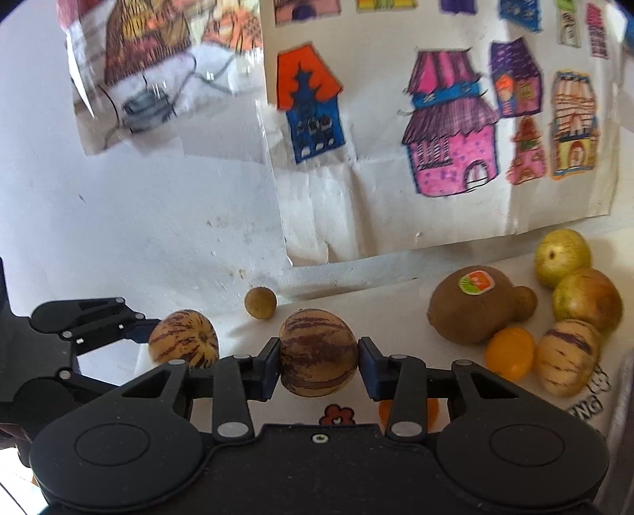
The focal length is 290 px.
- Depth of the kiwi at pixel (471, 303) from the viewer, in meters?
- Depth: 0.162 meters.
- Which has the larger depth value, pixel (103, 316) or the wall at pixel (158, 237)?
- The more distant is the wall at pixel (158, 237).
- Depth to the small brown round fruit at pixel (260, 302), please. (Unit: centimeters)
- I'd say 23.3 centimeters.
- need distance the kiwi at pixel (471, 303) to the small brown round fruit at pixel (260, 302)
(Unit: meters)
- ~0.156 meters
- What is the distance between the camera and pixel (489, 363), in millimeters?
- It's roughly 156 millimeters from the lens.
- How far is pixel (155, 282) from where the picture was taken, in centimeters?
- I'd estimate 24.8 centimeters.
